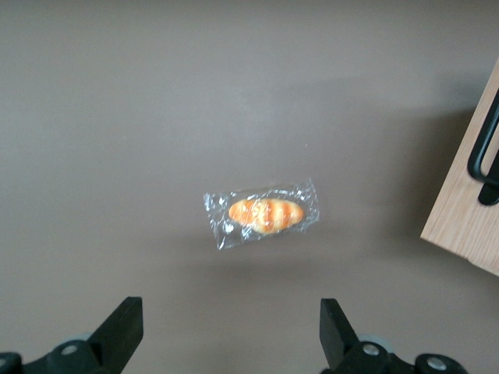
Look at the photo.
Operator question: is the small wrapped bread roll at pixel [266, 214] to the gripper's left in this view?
No.
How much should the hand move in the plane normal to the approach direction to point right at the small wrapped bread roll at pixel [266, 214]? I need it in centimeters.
Go 3.9 cm to the right and 4.9 cm down.
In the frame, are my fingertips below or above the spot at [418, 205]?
In the frame, the fingertips are below the spot at [418, 205].
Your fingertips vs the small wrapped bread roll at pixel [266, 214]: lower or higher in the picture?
In the picture, the fingertips appear lower than the small wrapped bread roll at pixel [266, 214].
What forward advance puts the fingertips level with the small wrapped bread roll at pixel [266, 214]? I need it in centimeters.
Close to 35.9 cm.
